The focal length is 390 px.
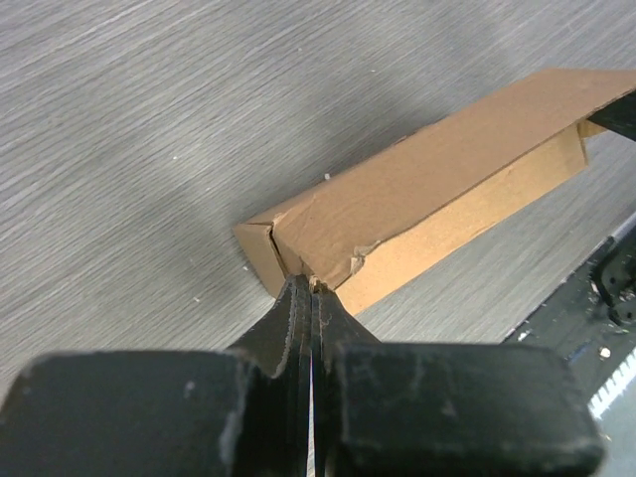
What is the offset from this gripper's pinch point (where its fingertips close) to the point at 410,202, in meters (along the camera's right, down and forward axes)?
(0.040, -0.034, 0.008)

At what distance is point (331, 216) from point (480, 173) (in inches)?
2.53

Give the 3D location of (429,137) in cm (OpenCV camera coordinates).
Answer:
(5.4, -5.0, 19.0)

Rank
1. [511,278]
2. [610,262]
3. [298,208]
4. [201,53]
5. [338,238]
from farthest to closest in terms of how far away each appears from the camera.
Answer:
[610,262] → [511,278] → [201,53] → [298,208] → [338,238]

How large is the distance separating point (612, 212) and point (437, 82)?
213mm

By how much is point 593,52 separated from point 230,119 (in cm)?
32.4

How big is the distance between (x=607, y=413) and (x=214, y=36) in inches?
17.76

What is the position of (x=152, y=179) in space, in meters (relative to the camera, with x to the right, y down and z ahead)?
(-0.096, -0.035, 0.225)

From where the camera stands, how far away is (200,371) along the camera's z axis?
0.03 meters

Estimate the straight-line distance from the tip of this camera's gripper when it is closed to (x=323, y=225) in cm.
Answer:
2.6

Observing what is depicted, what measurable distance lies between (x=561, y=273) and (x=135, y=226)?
13.24 inches

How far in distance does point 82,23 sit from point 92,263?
132mm

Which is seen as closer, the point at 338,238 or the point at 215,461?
the point at 215,461

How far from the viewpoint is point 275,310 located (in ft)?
0.35

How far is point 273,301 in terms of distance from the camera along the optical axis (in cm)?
25.1

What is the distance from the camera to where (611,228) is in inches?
13.89

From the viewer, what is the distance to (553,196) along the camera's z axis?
32.8 centimetres

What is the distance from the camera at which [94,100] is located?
21.4cm

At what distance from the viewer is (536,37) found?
12.43 inches

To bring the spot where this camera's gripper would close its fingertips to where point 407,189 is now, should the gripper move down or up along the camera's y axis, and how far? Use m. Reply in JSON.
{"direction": "up", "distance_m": 0.040}

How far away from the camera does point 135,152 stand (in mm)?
221

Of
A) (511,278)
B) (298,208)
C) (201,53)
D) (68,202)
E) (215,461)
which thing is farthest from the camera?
(511,278)

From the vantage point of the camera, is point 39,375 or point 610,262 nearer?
point 39,375

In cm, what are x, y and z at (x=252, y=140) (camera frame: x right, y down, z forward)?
(-4.1, -6.2, 24.3)

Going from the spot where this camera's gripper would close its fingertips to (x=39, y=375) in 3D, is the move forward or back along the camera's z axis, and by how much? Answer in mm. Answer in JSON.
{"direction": "back", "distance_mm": 117}

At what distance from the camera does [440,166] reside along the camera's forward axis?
0.17 meters
